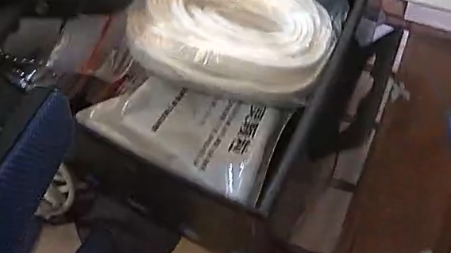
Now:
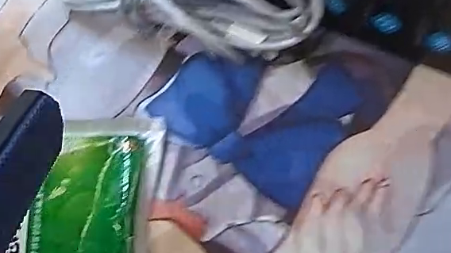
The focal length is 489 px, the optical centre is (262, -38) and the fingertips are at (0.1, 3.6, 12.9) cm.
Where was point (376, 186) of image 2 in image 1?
out of view
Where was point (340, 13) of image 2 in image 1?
[101, 188]
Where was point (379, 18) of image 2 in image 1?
[132, 201]
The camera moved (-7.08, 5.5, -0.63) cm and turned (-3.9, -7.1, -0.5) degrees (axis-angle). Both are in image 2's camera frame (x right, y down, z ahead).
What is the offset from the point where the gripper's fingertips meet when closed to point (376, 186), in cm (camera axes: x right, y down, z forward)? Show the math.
In image 1: out of view, so can't triangulate
Depth by eye ≈ 14.8 cm
Right of the camera ≈ 3.8 cm
Down from the camera ≈ 7.5 cm
From the fingertips = (right, down, depth) - fingertips = (3.8, 7.5, 14.8) - (0.1, 3.6, 12.9) = (3.7, 3.9, 1.9) cm
Between the fingers? no
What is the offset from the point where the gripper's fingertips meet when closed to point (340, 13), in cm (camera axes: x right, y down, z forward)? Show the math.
In image 1: (101, 188)
Lens distortion: too large to triangulate
Depth by eye ≈ 18.4 cm
Right of the camera = (x - centre x) * depth / focal length = (340 - 262) * 18.4 / 489 = 2.9 cm
Down from the camera = (y - centre y) * depth / focal length = (13 - (-38)) * 18.4 / 489 = 1.9 cm
From the fingertips = (right, down, depth) - fingertips = (2.9, 1.9, 18.4) - (0.1, 3.6, 12.9) = (2.8, -1.7, 5.5) cm
Between the fingers? no
